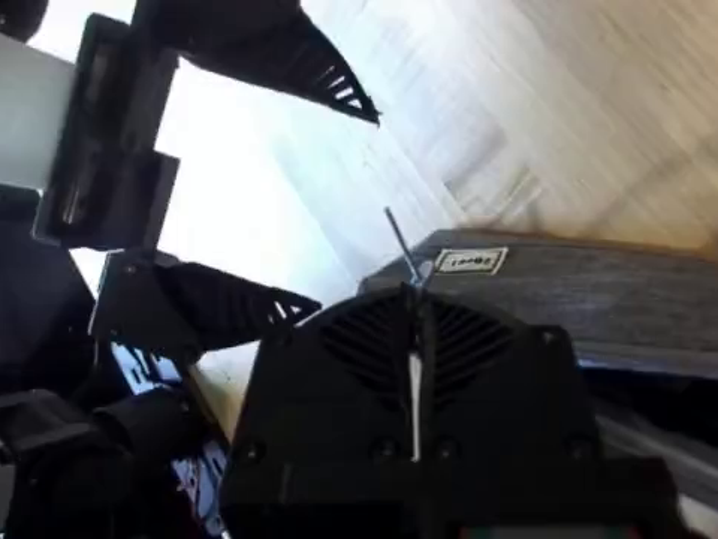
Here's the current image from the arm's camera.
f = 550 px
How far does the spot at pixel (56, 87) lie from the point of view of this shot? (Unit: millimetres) Relative to the camera, the spot at pixel (56, 87) sits at a depth of 237mm.
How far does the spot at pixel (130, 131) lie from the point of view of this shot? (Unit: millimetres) Relative to the camera, the spot at pixel (130, 131) sits at a depth of 255mm.
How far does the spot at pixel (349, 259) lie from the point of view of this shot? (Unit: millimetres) Relative to the camera, the spot at pixel (349, 259) sits at a depth of 367mm.
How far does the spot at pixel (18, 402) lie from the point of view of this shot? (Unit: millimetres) Relative to the camera, the spot at pixel (18, 402) sits at a depth of 391mm.
